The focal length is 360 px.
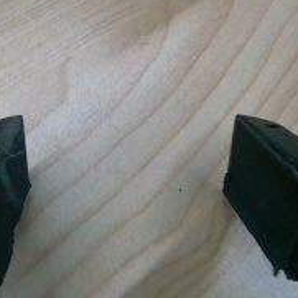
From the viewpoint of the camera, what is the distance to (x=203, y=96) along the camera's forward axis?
13.6 centimetres

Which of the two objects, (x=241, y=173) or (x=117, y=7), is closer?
(x=241, y=173)

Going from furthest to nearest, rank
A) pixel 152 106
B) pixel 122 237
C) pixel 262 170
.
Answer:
1. pixel 152 106
2. pixel 122 237
3. pixel 262 170

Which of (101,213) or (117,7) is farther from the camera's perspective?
(117,7)

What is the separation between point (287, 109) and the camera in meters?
0.14

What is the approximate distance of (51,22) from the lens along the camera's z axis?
140mm

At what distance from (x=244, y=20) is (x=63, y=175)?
0.327 ft

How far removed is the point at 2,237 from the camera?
0.08 m

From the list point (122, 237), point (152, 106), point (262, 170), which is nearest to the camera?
point (262, 170)

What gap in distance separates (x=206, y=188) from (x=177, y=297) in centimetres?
3.6

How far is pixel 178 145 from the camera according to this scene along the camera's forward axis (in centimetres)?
12.6

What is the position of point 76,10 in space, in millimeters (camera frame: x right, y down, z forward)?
(-30, -57, 144)

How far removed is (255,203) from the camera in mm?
92

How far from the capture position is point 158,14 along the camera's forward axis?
15.0 centimetres

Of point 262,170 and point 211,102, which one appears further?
point 211,102

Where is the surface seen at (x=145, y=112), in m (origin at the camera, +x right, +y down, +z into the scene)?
(-0.002, -0.013, 0.130)

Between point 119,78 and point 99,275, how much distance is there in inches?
2.78

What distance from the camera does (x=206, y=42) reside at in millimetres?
147

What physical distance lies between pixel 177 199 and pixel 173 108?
0.04m

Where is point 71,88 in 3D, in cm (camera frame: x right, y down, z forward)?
(-2.9, -2.2, 12.9)

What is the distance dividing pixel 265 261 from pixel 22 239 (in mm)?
75

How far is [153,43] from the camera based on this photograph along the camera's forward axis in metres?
0.14

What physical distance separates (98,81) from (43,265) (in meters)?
0.07
